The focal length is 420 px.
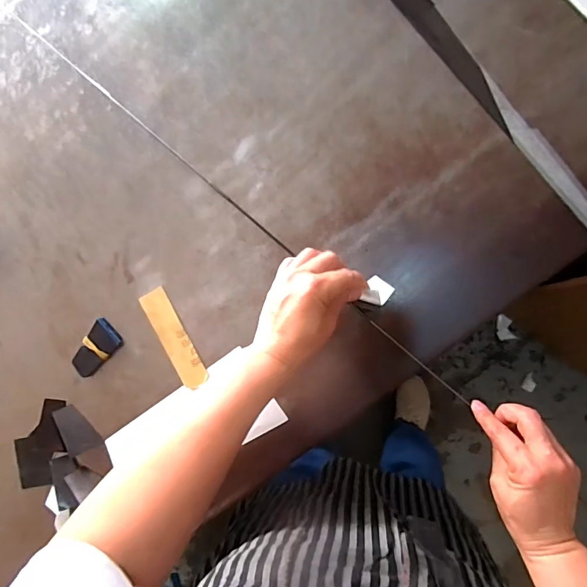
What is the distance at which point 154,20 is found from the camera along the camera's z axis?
1.662ft

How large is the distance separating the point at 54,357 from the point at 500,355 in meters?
1.141

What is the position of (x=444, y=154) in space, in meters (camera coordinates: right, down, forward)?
(0.158, -0.145, 0.444)

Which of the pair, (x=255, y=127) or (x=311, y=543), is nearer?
(x=311, y=543)

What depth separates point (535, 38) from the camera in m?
0.432

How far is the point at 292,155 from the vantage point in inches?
18.60

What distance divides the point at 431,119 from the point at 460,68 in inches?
2.28

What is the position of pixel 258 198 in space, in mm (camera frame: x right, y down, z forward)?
(-40, -106, 476)

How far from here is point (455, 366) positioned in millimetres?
1210

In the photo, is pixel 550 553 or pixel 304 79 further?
pixel 304 79

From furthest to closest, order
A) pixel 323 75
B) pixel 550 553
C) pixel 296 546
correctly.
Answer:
1. pixel 323 75
2. pixel 296 546
3. pixel 550 553

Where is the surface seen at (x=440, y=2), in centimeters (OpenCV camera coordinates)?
(15.4, -30.3, 45.1)

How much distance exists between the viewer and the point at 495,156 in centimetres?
43.4

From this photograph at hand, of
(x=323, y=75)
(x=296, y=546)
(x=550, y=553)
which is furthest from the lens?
(x=323, y=75)

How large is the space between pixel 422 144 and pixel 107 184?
14.52 inches

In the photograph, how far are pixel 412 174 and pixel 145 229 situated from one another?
12.19 inches

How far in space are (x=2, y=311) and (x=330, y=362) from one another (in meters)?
0.428

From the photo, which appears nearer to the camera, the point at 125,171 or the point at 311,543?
the point at 311,543

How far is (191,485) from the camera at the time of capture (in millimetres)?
307

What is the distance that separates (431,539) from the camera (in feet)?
1.364

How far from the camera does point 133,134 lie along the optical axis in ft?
1.661

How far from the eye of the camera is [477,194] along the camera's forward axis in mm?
438

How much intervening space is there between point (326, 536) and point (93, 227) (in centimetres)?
45.2
